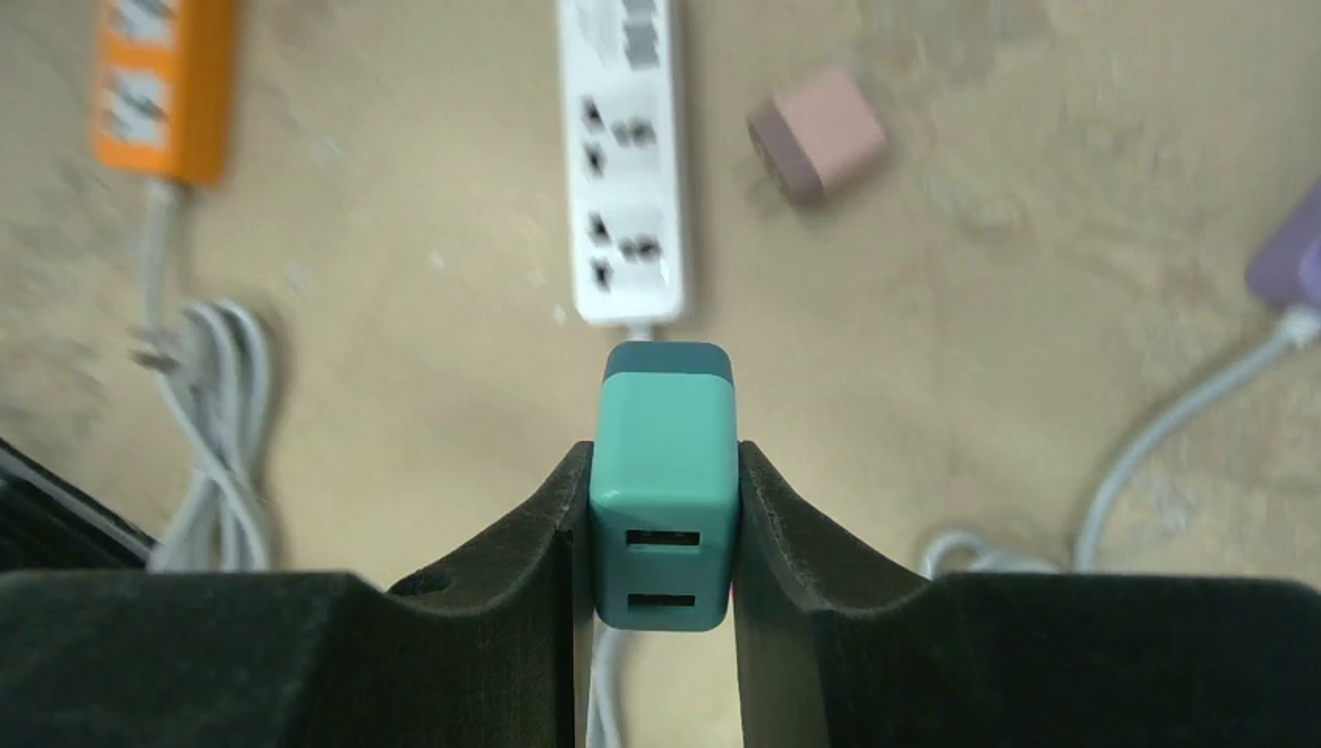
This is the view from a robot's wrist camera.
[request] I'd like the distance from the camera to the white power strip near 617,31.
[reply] 11.2 in
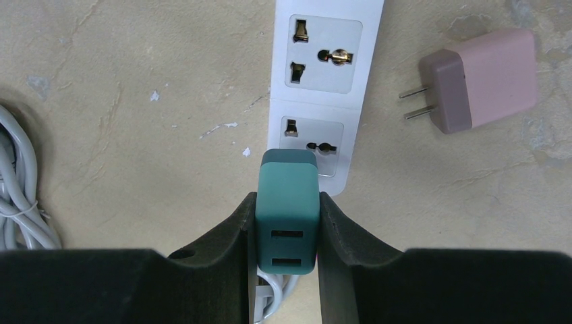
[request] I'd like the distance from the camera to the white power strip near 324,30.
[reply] 5.4 in
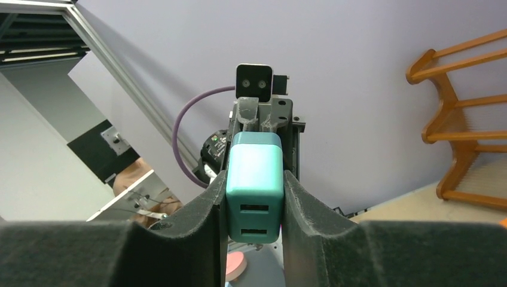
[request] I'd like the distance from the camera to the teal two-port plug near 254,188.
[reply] 4.4 in
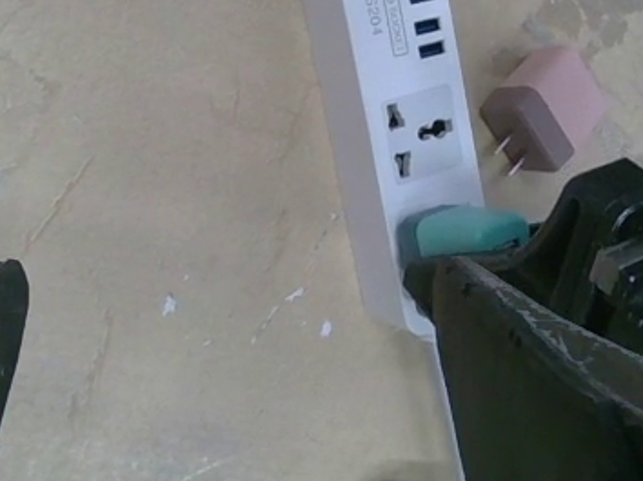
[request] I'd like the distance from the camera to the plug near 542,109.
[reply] 13.5 in
